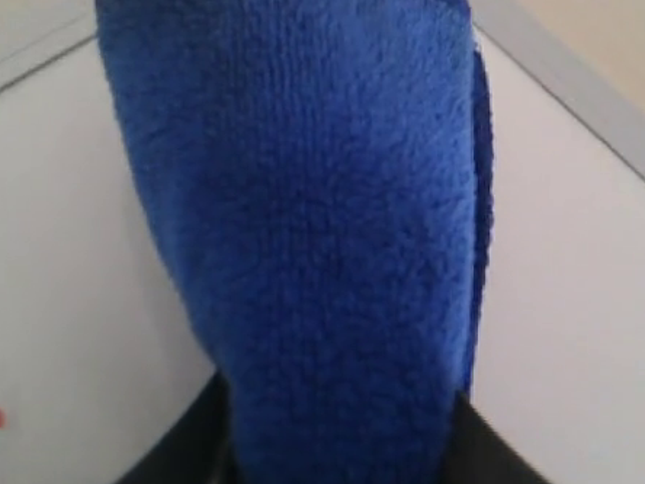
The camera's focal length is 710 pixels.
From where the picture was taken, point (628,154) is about 6.9 inches away.
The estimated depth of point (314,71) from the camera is 3.8 inches.
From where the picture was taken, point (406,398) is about 3.7 inches away.
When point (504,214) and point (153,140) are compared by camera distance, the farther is point (504,214).
